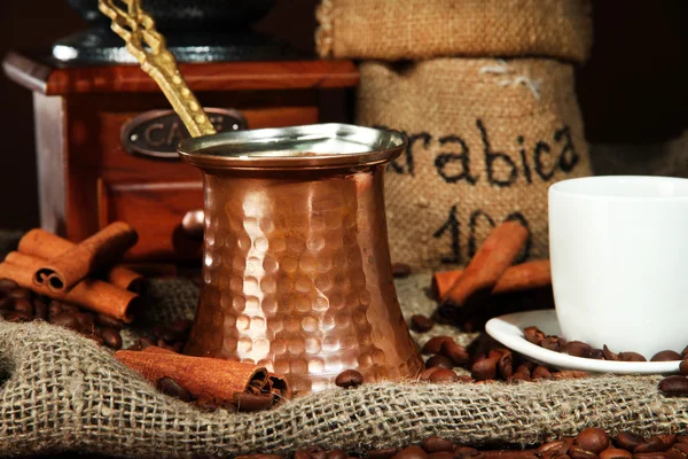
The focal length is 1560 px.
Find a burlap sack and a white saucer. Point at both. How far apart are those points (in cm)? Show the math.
Burlap sack: pixel (471, 150), depth: about 73.3 cm
White saucer: pixel (559, 359), depth: about 56.2 cm
Difference across the image: about 8.6 cm
Depth difference = 73.3 - 56.2 = 17.1 cm
Straight-line distance = sqrt(difference across the image^2 + depth difference^2) = sqrt(8.6^2 + 17.1^2) = 19.1 cm
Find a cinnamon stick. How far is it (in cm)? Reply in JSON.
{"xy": [202, 374], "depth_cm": 54.8}
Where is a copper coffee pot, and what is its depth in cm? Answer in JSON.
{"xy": [301, 255], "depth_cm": 55.6}
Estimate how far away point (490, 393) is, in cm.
53.4
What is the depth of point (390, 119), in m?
0.76
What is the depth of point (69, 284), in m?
0.62
